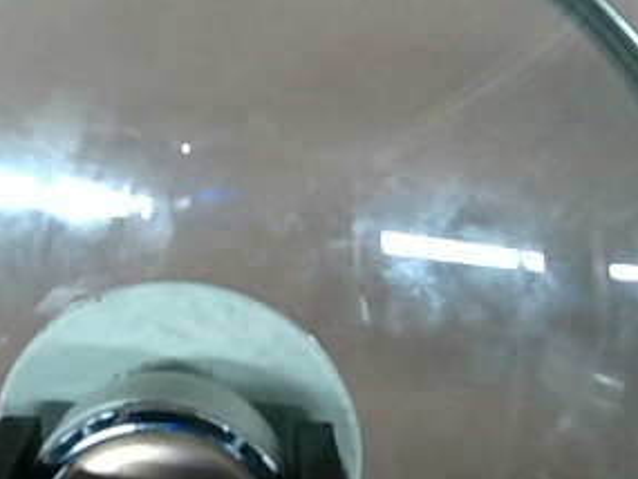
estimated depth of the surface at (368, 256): 30.1cm.
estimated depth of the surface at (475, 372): 30.6cm.
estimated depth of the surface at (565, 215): 28.7cm.
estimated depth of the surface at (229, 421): 13.7cm.
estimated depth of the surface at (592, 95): 28.8cm.
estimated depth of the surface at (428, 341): 30.7cm.
